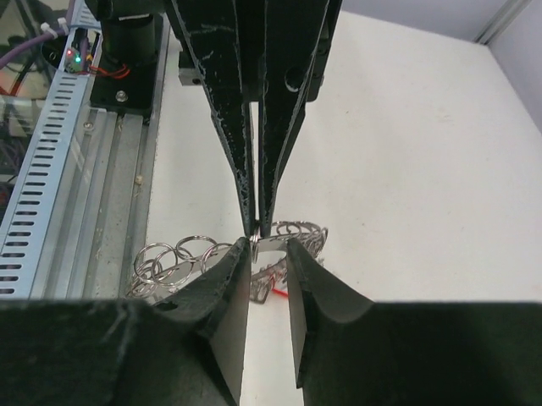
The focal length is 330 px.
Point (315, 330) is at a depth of 6.4 cm.
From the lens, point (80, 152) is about 36.1 cm away.
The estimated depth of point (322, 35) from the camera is 13.6 cm.
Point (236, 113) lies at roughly 13.4 cm from the camera.
